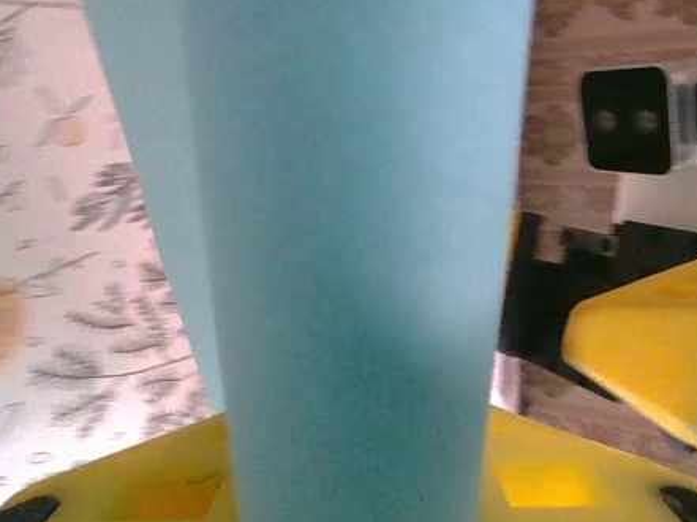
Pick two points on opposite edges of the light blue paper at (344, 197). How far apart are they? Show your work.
True size ≈ 2.2 cm
Edge pixels: (203, 197), (512, 197)
Apparent size = 512 − 203 = 309 px
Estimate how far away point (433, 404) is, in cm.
4.5
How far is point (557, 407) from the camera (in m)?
0.74
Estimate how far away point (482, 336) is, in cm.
4.6
